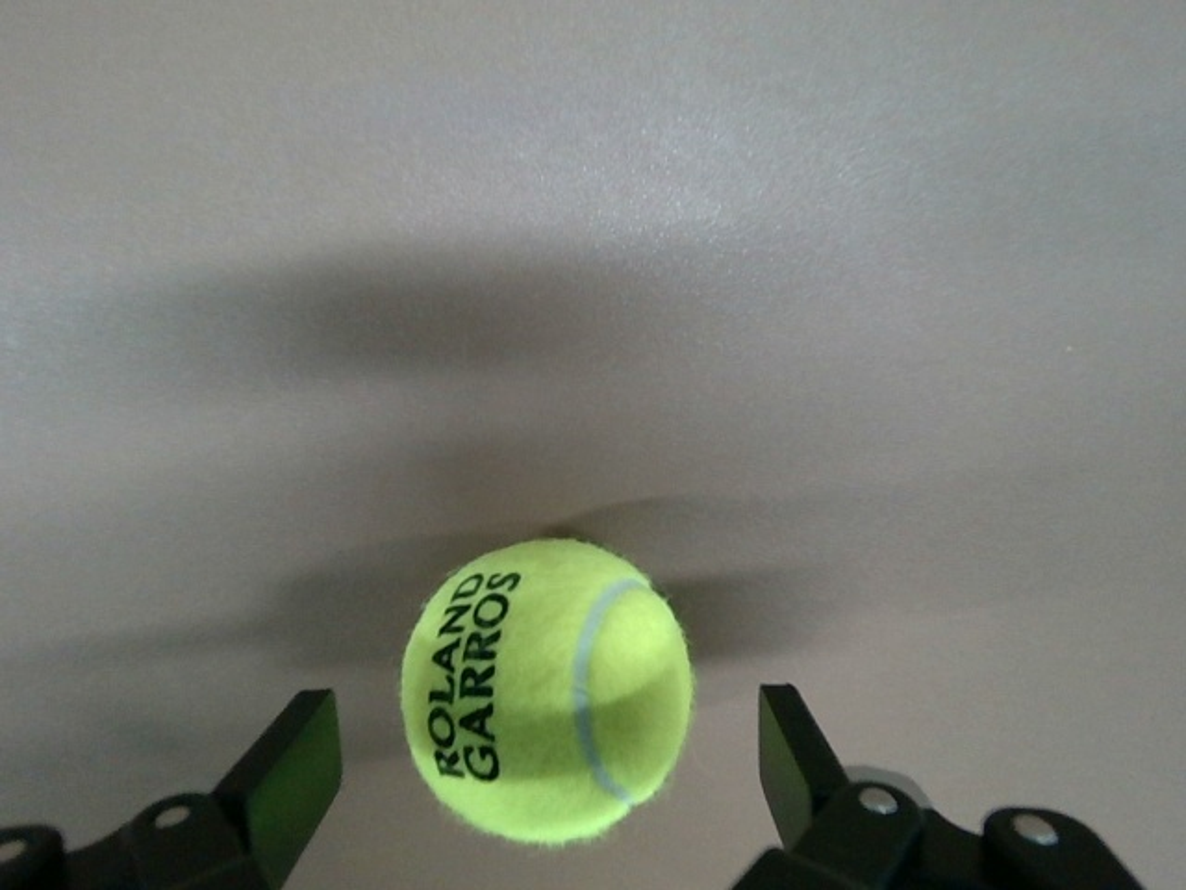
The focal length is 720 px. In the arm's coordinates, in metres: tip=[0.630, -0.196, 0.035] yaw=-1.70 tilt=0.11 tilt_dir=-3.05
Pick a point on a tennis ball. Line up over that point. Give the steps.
Tennis ball: at (545, 681)
Where the gripper would land: (549, 709)
Gap right in the picture ≈ 0.000 m
Gap up in the picture ≈ 0.018 m
Picture right, in the arm's axes = (cos(yaw), sin(yaw)) = (cos(-1.70), sin(-1.70)) = (-0.129, -0.992)
Picture up, in the arm's axes = (-sin(yaw), cos(yaw)) = (0.992, -0.129)
Move = gap right * picture right + gap up * picture up = 0.000 * (-0.129, -0.992) + 0.018 * (0.992, -0.129) = (0.018, -0.002) m
Target = tip + move = (0.630, -0.196) + (0.018, -0.002) = (0.648, -0.198) m
Distance to move = sqrt(0.018^2 + (-0.002)^2) = 0.018 m
Lined up before the move (within 0.02 m)? 0.018 < 0.02, so yes
